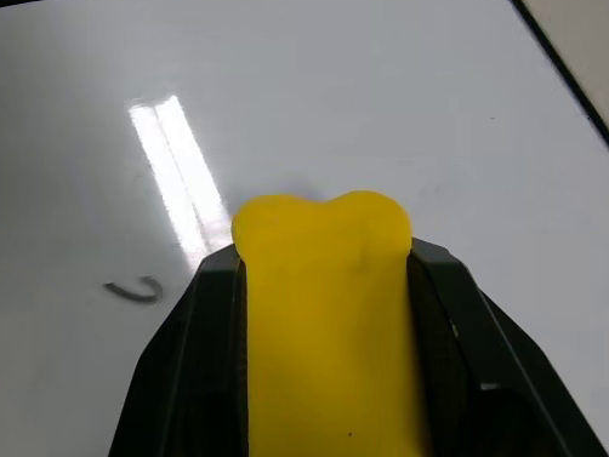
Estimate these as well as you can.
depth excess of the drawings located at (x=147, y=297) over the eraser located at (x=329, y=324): 1.0 inches
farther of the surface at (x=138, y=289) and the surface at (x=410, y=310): the surface at (x=138, y=289)
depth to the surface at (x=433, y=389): 3.0 inches
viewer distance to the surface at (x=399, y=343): 3.2 inches
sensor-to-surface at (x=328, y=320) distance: 3.3 inches
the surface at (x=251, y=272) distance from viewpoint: 3.5 inches
